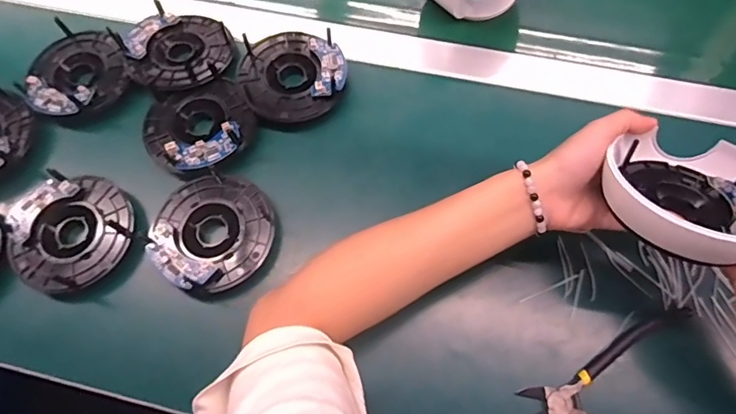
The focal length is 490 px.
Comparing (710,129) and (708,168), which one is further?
(710,129)

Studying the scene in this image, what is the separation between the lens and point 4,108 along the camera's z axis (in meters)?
0.483

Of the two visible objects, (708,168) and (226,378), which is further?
(708,168)

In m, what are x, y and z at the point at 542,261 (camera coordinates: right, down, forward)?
(0.145, 0.045, 0.398)

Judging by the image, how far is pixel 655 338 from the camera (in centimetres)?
37.9

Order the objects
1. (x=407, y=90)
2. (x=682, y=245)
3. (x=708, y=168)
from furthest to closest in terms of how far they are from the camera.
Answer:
(x=407, y=90) → (x=708, y=168) → (x=682, y=245)

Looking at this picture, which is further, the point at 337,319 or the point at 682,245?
the point at 337,319

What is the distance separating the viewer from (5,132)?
471 millimetres

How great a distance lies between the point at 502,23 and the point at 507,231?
28.1cm

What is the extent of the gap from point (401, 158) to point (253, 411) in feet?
0.854

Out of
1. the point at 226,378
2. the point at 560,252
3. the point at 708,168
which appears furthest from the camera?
the point at 560,252

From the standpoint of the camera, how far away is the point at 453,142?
444 mm

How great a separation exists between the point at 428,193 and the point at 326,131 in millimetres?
114

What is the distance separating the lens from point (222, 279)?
406 mm

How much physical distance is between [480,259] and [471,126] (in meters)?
0.153

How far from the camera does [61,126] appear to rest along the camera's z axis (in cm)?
49.0

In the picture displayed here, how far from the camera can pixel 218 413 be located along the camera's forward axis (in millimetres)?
307

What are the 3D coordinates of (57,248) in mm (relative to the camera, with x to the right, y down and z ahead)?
(-263, 36, 427)

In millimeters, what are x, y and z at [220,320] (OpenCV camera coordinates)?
(-122, 95, 411)

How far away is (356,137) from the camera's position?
463 mm

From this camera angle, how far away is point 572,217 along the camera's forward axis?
0.336 meters

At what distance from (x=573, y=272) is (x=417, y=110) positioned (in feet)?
0.652

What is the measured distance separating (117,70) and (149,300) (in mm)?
229
